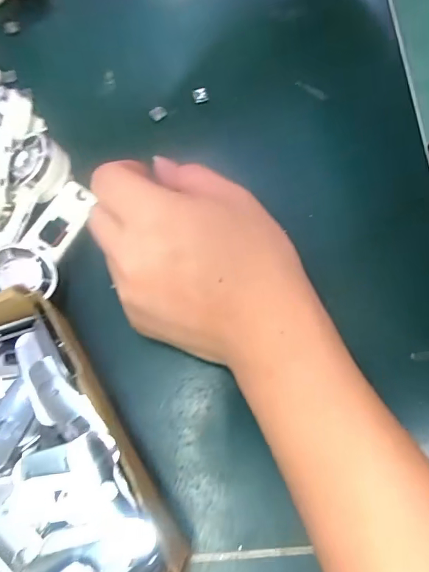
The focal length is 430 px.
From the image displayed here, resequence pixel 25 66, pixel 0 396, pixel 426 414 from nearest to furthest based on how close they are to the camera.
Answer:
1. pixel 0 396
2. pixel 426 414
3. pixel 25 66

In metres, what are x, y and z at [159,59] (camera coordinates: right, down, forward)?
(-0.046, -0.192, 0.394)

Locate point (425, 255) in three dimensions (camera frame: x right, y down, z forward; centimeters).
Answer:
(13.4, -1.8, 27.8)

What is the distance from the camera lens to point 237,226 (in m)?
0.230

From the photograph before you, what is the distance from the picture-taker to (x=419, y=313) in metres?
0.269

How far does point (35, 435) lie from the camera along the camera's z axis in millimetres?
213

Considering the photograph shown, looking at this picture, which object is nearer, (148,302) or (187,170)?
(148,302)

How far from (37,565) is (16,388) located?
0.085 m

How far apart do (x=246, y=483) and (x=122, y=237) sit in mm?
152

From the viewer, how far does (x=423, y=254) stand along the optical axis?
0.278 m

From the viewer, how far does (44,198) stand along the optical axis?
286mm

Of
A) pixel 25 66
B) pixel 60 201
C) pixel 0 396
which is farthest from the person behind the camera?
pixel 25 66

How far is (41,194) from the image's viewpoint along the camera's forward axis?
284 mm

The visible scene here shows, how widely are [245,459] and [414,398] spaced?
0.108m

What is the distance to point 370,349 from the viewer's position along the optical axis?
0.868 feet

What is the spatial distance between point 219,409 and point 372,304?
117 millimetres

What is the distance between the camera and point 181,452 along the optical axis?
246 millimetres

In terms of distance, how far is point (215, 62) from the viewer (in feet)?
1.323

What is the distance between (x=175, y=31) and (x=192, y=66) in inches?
1.13

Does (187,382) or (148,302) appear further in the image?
(187,382)

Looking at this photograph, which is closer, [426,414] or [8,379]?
[8,379]

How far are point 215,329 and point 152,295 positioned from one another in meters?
0.037

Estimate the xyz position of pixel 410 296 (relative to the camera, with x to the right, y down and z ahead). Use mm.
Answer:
(123, 8, 272)
